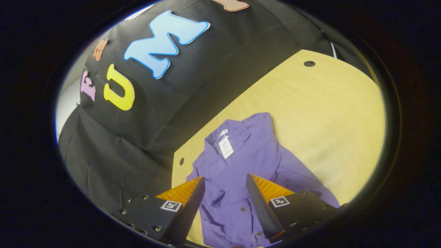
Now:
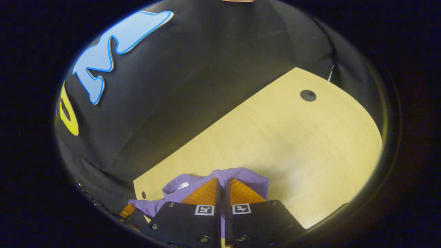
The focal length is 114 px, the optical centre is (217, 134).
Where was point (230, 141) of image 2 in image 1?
[260, 94]
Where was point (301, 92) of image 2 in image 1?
[305, 62]
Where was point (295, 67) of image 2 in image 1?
[302, 49]
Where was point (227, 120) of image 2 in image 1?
[257, 85]
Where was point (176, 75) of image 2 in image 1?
[221, 57]
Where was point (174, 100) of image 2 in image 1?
[221, 72]
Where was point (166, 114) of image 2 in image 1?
[216, 81]
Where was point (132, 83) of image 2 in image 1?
[194, 61]
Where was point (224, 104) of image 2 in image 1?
[253, 75]
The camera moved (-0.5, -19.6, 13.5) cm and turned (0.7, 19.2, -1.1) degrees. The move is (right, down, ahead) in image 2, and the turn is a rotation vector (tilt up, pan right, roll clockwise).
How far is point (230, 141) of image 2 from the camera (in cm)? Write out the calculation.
In image 1: (260, 94)
Lens distortion: too large to triangulate
Depth ≈ 31.6 cm
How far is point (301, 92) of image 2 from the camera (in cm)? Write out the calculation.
In image 1: (305, 62)
Lens distortion: too large to triangulate
Depth ≈ 26.8 cm
